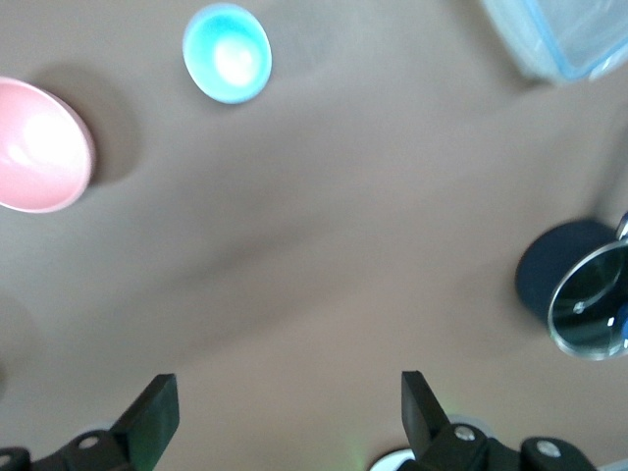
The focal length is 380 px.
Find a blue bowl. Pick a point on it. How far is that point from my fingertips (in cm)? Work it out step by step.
Where the fingertips would meet: pixel (291, 375), depth ≈ 16.4 cm
Blue bowl: pixel (228, 58), depth ≈ 40.4 cm
Forward = object depth − fingertip depth = 40.4 − 16.4 = 24.0 cm
Right of the fingertips ≈ -8.4 cm
Down from the fingertips ≈ -25.1 cm
Total distance = √(forward² + right² + down²) = √(24.0² + (-8.4)² + (-25.1)²) = 35.7 cm
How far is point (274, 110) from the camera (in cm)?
43.9
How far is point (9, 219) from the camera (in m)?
0.471
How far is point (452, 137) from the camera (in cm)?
46.2
